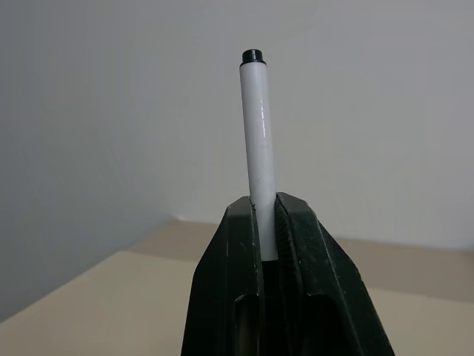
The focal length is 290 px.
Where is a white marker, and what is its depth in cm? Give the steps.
Location: (254, 85)
Edges: (251, 49), (267, 260)
Apparent size = √((267 - 251)² + (260 - 49)²) = 212 px
Real size ≈ 6.6 cm
Distance = focal length × real size / apparent size = 290 × 6.6 / 212 = 9.0 cm
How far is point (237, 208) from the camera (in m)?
0.084
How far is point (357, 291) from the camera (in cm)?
5.8
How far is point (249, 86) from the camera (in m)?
0.092
